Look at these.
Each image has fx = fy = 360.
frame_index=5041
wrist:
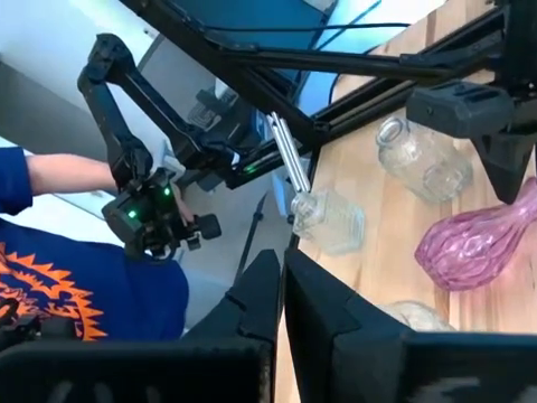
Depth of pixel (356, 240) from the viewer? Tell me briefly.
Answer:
Maybe 451 millimeters.
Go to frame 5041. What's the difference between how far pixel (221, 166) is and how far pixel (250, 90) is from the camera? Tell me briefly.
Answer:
by 230 millimeters
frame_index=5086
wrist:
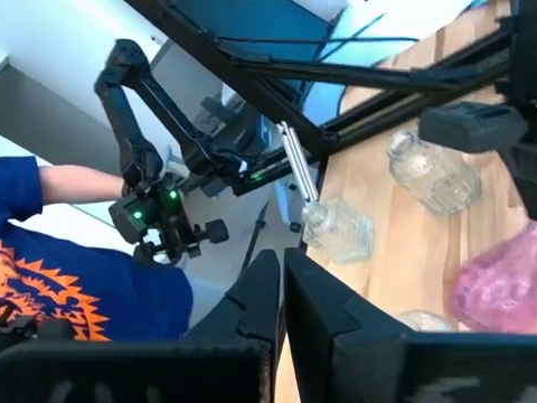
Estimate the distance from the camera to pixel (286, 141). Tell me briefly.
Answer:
About 606 millimeters.
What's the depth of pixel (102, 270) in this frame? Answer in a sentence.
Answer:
It's about 618 millimeters away.
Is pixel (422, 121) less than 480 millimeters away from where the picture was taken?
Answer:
Yes.
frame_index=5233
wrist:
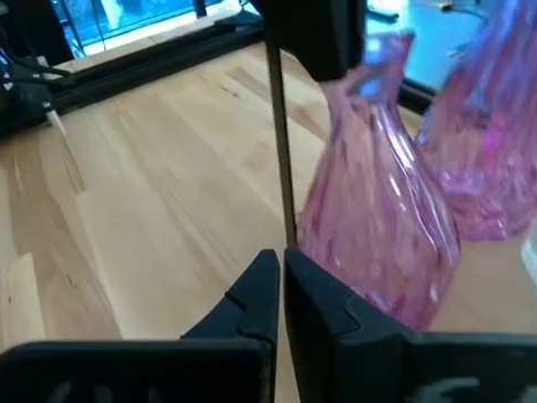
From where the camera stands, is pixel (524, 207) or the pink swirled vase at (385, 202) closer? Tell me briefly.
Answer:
The pink swirled vase at (385, 202).
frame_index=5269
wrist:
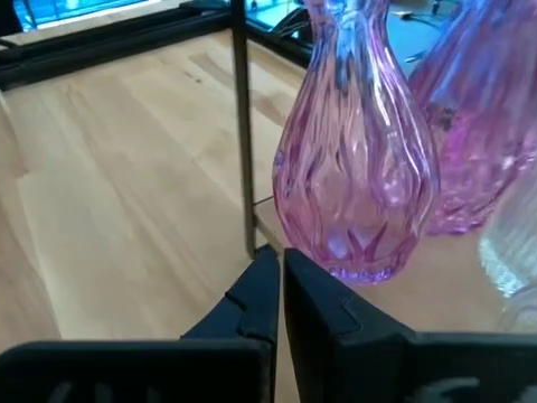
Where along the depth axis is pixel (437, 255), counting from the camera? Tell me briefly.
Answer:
Depth: 183 millimeters.
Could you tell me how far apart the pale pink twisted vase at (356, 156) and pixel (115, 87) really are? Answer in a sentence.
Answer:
My estimate is 360 millimeters.
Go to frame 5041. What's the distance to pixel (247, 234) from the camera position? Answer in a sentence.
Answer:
The camera is 2368 millimeters from pixel (247, 234).
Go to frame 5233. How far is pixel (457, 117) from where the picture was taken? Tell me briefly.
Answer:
Depth: 169 millimeters.
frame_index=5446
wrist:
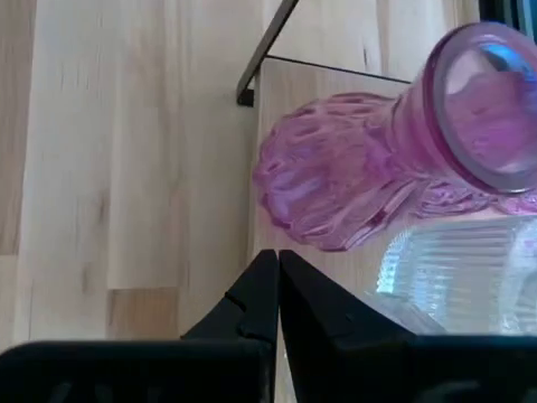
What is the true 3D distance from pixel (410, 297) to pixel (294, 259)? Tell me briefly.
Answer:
Around 96 millimeters, point to point.
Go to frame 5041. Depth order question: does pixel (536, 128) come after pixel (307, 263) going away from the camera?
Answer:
Yes.
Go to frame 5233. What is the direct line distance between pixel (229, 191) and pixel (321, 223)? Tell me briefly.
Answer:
~182 millimeters
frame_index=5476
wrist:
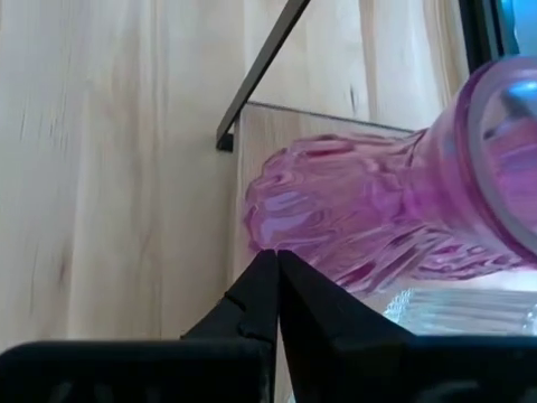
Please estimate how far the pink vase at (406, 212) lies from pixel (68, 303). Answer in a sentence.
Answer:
That's roughly 155 millimeters.
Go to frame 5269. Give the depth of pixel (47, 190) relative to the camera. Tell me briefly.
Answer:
Looks like 277 millimeters.
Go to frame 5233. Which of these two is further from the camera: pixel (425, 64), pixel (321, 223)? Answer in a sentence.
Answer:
That's pixel (425, 64).
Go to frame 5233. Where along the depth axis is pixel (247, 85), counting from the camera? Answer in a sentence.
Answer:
The camera is 441 millimeters from pixel (247, 85).
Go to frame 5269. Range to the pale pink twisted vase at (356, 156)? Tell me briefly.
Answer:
117 millimeters, roughly.
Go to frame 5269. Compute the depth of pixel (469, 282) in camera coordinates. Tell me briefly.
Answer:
Estimated at 172 millimeters.
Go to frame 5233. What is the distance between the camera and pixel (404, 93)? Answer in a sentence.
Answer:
The depth is 372 millimeters.
